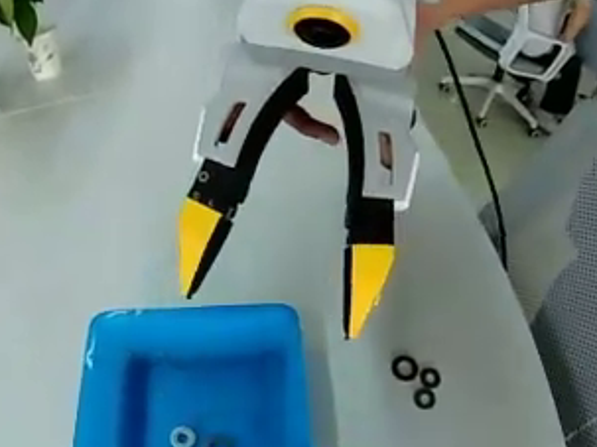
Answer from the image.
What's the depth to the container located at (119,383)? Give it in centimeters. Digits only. 22.8
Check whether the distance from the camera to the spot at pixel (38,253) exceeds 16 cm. Yes
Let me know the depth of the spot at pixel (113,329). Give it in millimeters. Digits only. 222
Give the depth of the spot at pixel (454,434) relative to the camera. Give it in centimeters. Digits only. 23.3
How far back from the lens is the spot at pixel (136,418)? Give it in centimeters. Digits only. 22.3
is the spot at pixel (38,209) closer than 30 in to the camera Yes
